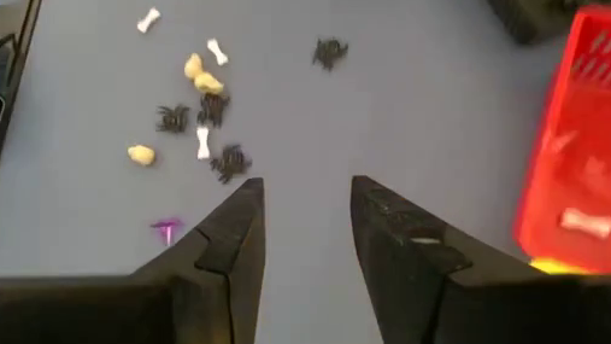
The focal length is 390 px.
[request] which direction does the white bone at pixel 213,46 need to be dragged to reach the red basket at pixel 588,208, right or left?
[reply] right
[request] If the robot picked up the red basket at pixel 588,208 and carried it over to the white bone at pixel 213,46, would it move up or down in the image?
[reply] up
